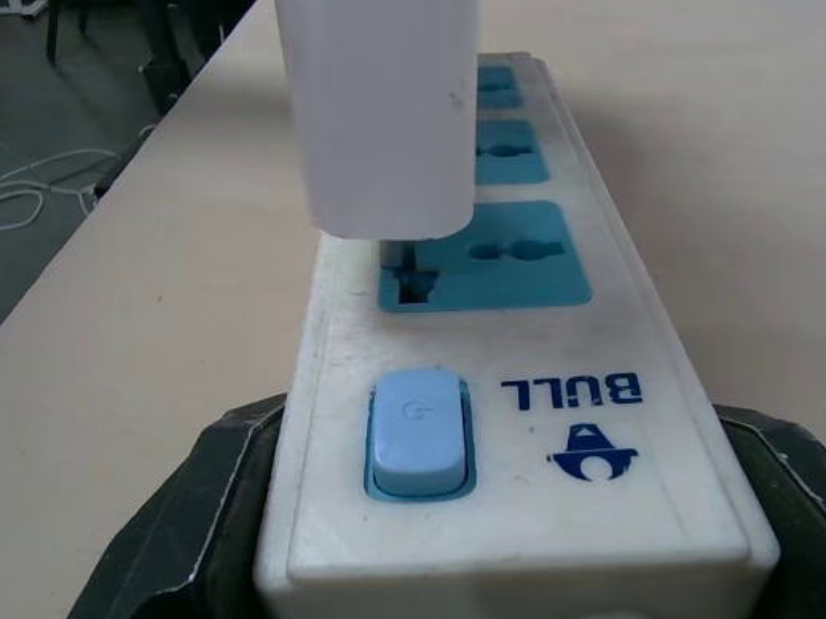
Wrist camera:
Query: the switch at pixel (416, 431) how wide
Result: The real-world width of the switch at pixel (416, 431) is close to 11 mm.
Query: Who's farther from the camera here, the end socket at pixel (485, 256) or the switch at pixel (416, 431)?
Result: Of the end socket at pixel (485, 256) and the switch at pixel (416, 431), the one sitting further away is the end socket.
